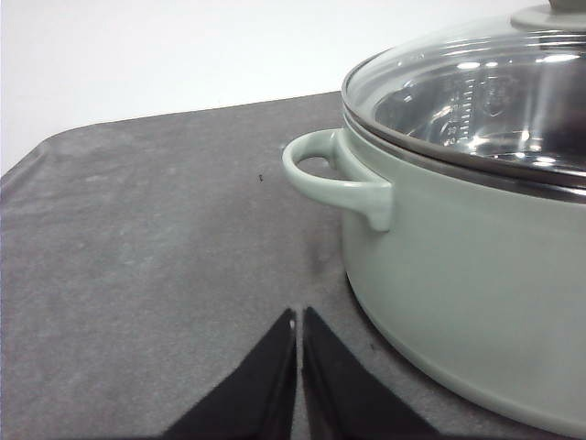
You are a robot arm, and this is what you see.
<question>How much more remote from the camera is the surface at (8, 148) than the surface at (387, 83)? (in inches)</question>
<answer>17.3 inches.</answer>
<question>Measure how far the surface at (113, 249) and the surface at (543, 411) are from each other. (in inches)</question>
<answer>13.8 inches.</answer>
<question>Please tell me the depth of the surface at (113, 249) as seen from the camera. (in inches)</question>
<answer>15.1 inches.</answer>
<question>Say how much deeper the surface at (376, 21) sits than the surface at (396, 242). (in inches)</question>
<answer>19.4 inches.</answer>
